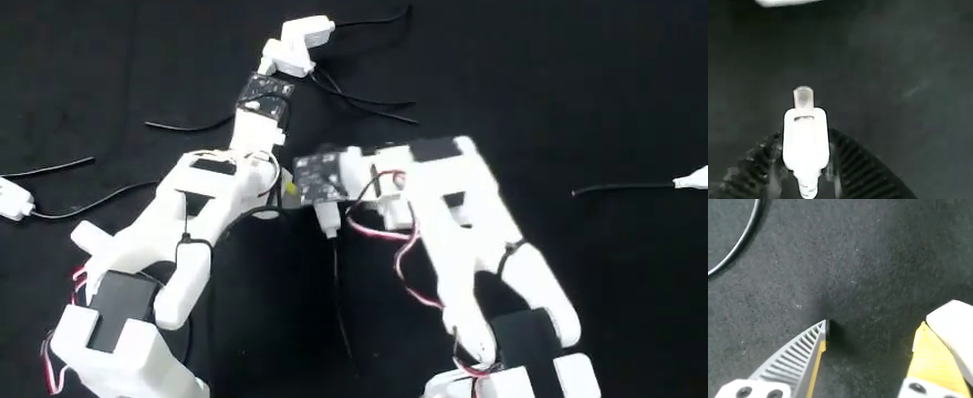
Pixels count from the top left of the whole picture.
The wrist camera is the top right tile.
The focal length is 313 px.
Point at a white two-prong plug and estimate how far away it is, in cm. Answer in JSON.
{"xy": [803, 128], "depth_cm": 11.3}
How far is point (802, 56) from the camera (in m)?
0.14
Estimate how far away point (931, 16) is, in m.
0.15
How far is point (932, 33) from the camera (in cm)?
15.1
